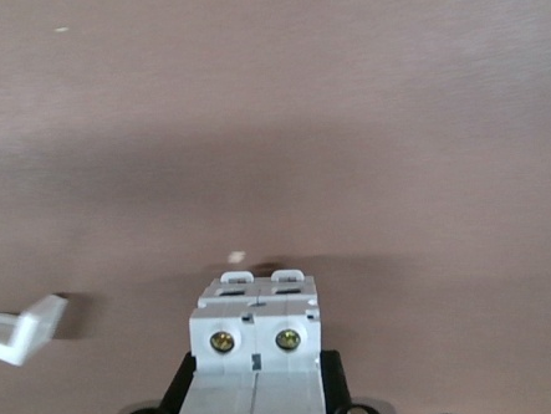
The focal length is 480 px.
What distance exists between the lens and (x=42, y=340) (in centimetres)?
19.3

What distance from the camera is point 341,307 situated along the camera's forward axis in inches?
7.33

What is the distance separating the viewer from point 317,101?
171mm

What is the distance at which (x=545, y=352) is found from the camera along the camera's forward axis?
0.600ft

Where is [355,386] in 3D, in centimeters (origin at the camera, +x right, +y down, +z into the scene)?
(3.2, 7.2, 19.2)

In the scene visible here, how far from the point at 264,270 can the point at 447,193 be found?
7.4 centimetres

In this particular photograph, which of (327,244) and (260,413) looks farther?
(327,244)

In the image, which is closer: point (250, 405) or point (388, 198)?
point (250, 405)

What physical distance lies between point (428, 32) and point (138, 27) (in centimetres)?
10.2

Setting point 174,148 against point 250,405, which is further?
point 174,148

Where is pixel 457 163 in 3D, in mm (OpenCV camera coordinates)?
(66, -16, 171)

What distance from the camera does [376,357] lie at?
18.9 centimetres

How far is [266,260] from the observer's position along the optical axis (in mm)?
185

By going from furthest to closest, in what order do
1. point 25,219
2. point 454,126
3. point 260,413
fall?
point 25,219
point 454,126
point 260,413

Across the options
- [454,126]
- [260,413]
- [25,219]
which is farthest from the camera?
[25,219]

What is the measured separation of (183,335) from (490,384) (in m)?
0.124

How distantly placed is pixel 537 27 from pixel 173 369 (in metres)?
0.187

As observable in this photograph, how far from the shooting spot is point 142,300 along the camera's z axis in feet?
0.631

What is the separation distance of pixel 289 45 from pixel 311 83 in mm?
15

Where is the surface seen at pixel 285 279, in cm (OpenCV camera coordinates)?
(0.4, 2.6, 17.3)

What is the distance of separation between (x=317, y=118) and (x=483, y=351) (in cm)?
11.1

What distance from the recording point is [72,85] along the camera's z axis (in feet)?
0.582

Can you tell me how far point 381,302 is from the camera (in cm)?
18.4
